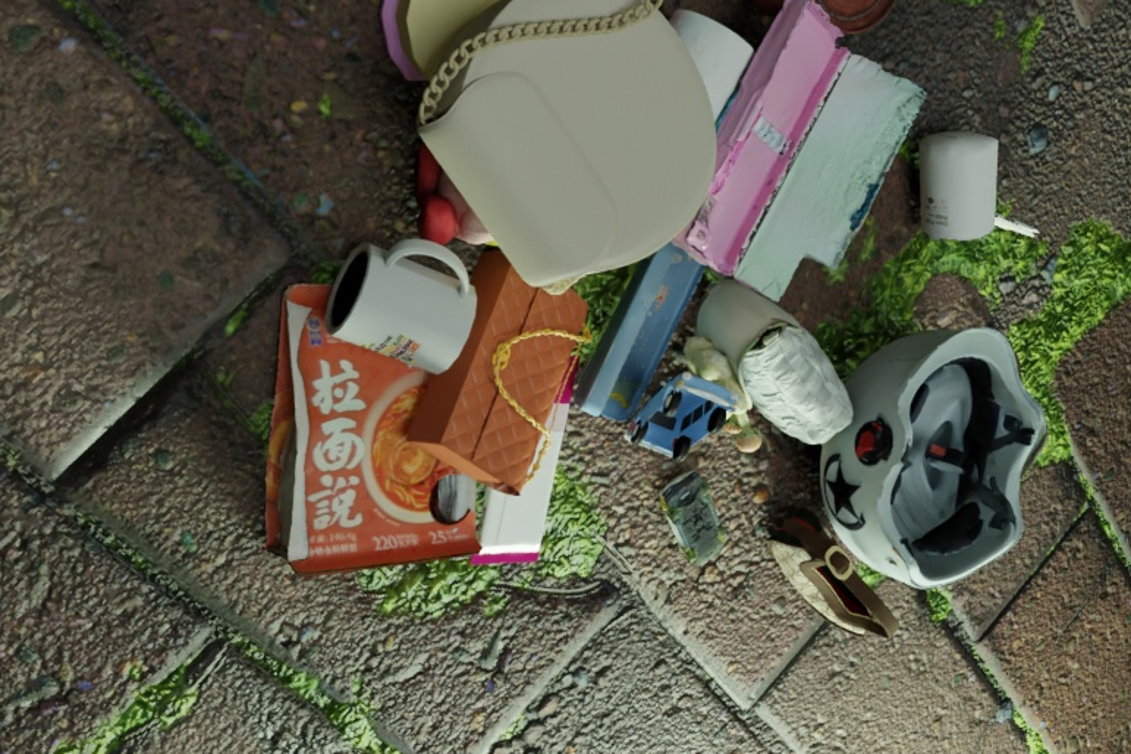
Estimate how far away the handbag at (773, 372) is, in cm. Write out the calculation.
Edges: (714, 282), (834, 435)
Actual size ≈ 18.1 cm
Apparent size = √((834 - 714)² + (435 - 282)²) = 194 px
Focal length ≈ 1350 px
Distance from the camera = focal length × actual size / apparent size = 1350 × 18.1 / 194 = 126.0 cm
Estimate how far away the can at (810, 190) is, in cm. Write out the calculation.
Edges: (846, 125), (779, 253)
Actual size ≈ 13.2 cm
Apparent size = √((846 - 779)² + (253 - 125)²) = 144 px
Distance from the camera = focal length × actual size / apparent size = 1350 × 13.2 / 144 = 123.8 cm
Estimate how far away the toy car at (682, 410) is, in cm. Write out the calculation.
Edges: (711, 381), (653, 452)
Actual size ≈ 8.1 cm
Apparent size = √((711 - 653)² + (452 - 381)²) = 92 px
Distance from the camera = focal length × actual size / apparent size = 1350 × 8.1 / 92 = 118.9 cm
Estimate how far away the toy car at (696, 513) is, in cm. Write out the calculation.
Edges: (677, 477), (710, 561)
Actual size ≈ 8.8 cm
Apparent size = √((710 - 677)² + (561 - 477)²) = 90 px
Distance from the camera = focal length × actual size / apparent size = 1350 × 8.8 / 90 = 132.0 cm
